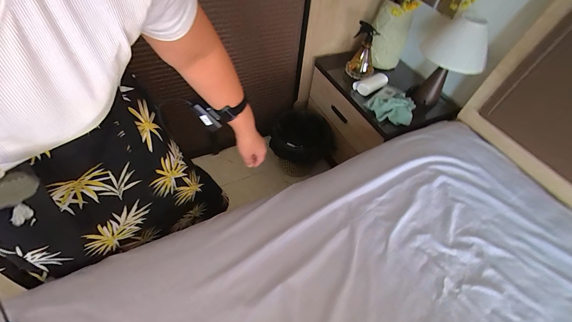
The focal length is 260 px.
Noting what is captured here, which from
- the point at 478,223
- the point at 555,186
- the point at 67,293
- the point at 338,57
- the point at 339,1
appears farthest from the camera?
the point at 338,57

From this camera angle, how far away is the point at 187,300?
532mm

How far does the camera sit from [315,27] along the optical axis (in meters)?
1.11

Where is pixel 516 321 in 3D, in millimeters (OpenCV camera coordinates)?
(487, 340, 549)

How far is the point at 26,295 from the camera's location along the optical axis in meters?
0.52

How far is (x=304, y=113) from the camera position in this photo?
1336 mm

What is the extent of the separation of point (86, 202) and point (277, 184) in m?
0.90

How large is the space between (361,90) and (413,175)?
42.5cm

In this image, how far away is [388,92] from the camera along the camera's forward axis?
1.05 metres

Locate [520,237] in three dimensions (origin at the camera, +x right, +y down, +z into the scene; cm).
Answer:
(59.7, 19.4, 66.0)

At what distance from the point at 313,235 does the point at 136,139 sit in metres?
0.45

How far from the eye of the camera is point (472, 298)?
571mm

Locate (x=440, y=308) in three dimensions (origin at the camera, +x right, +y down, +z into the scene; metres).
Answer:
(0.327, 0.313, 0.552)

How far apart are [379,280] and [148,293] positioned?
495 millimetres

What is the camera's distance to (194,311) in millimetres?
521

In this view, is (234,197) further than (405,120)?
Yes

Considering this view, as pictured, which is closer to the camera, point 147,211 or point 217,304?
point 217,304

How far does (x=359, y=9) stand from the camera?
3.454 ft

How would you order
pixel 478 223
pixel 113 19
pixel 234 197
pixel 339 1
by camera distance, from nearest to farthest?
pixel 113 19 < pixel 478 223 < pixel 339 1 < pixel 234 197

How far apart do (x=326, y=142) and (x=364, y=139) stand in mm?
247

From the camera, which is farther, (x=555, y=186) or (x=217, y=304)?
(x=555, y=186)

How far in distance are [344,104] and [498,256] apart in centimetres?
71.7

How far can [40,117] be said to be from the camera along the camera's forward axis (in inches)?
8.98
